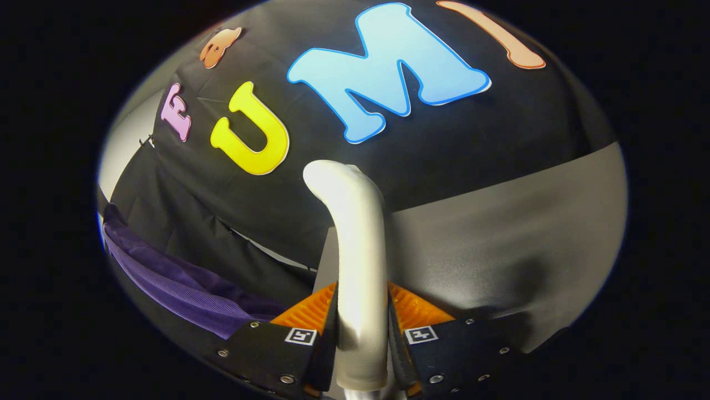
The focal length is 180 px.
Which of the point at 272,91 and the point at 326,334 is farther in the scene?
the point at 272,91

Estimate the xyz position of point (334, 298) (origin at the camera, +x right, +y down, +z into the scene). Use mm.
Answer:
(-18, 72, 110)

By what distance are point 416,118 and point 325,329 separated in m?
0.416

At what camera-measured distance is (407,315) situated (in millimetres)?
85

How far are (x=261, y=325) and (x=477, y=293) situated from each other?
148mm

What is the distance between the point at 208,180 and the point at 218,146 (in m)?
0.229

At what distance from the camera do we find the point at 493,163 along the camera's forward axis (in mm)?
363

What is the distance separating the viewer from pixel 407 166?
447mm

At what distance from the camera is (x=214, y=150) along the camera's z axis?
497mm

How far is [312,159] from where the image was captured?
0.492 meters

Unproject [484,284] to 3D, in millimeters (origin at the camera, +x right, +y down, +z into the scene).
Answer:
(97, 69, 105)

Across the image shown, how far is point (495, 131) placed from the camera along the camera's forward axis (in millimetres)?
292

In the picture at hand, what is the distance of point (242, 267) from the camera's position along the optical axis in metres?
0.844

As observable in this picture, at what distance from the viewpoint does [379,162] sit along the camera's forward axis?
1.506 ft

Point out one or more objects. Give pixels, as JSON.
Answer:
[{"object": "garment steamer", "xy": [355, 239]}, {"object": "clothes", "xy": [182, 289]}]

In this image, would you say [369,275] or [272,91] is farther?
[272,91]

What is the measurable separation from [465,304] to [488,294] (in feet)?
0.071
